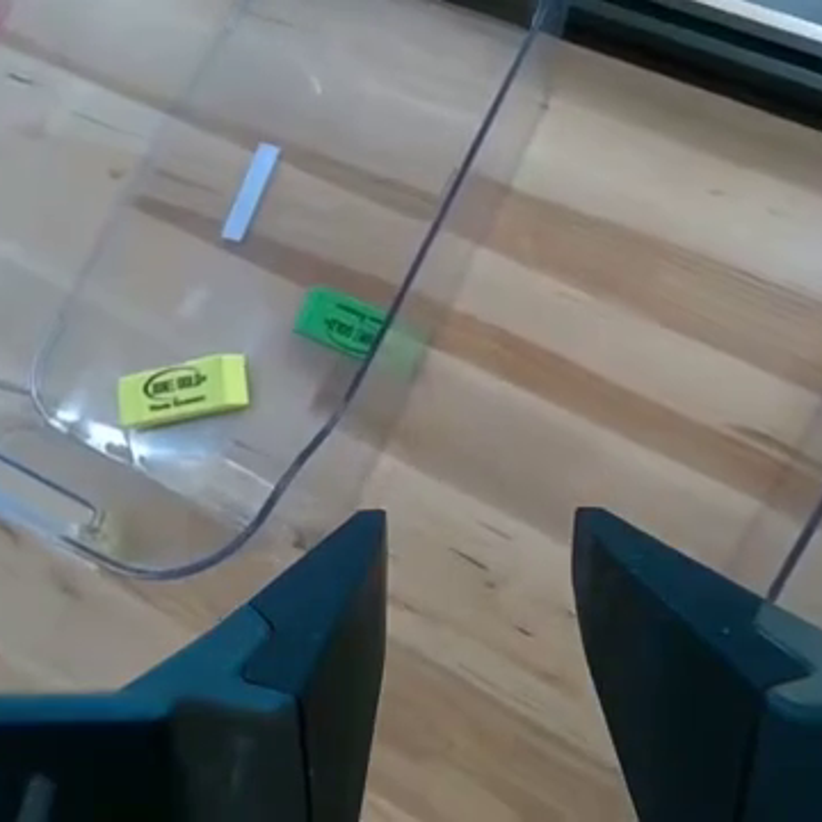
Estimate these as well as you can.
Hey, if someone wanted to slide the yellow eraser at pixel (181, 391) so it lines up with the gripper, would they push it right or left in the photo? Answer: right
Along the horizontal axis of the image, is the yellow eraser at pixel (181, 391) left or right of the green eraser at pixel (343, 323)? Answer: left
